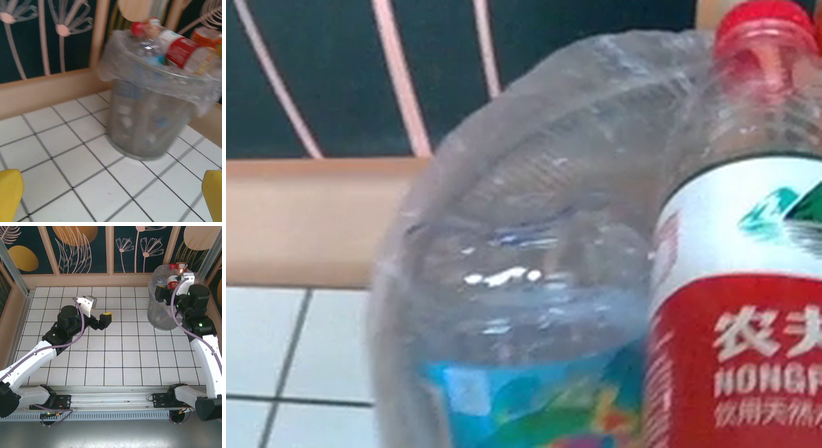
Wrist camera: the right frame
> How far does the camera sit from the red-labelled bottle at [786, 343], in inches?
7.8
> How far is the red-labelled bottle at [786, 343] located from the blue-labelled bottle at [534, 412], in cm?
7.1
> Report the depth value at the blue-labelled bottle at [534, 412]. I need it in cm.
24.0
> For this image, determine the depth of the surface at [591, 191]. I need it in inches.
12.0
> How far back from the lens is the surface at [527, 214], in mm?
281
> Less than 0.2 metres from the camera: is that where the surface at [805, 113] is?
No
